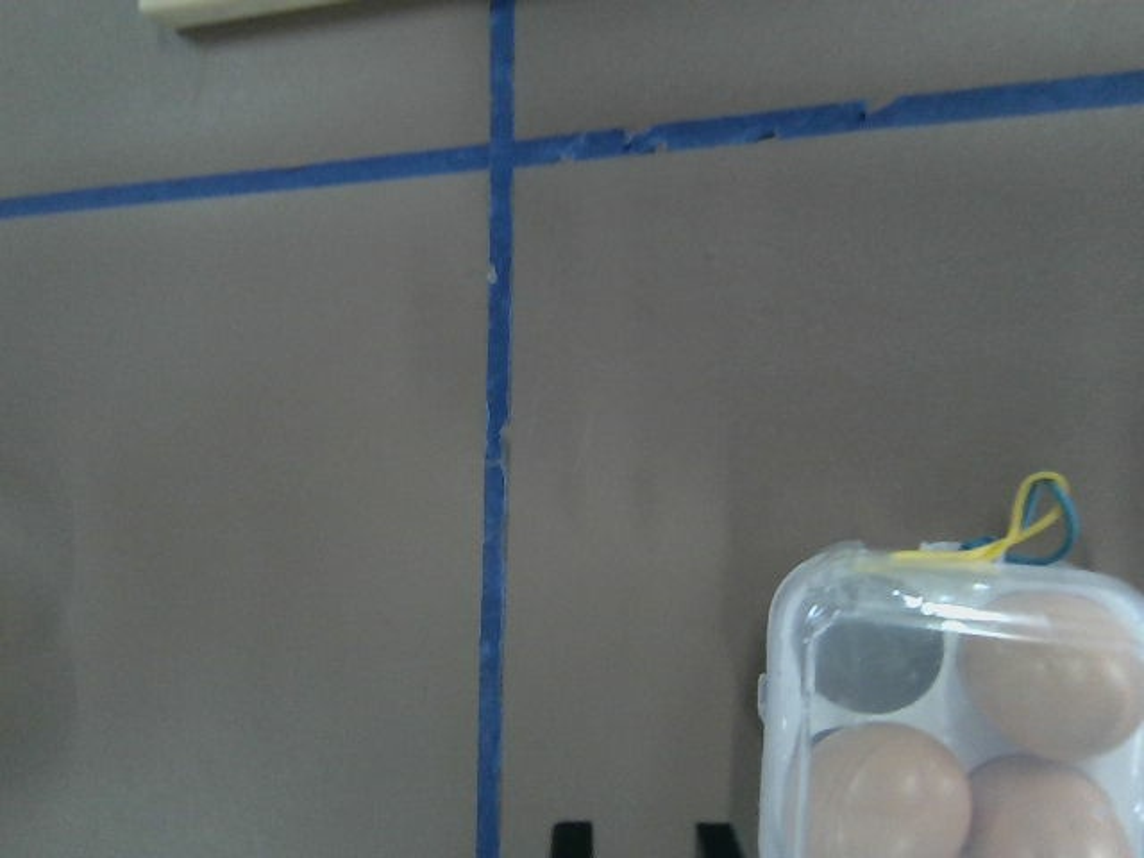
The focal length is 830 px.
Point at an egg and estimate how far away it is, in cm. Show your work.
Pixel: (1055, 680)
Opposite edges: (999, 729), (1113, 615)
Apparent span = √((1113 − 999)² + (729 − 615)²) = 161 px
Actual span ≈ 4.2 cm
Depth = focal length × actual span ÷ apparent span = 830 × 4.2 ÷ 161 = 21.7 cm
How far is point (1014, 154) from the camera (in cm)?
25.3
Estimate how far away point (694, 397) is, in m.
0.29
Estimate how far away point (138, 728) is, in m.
0.37
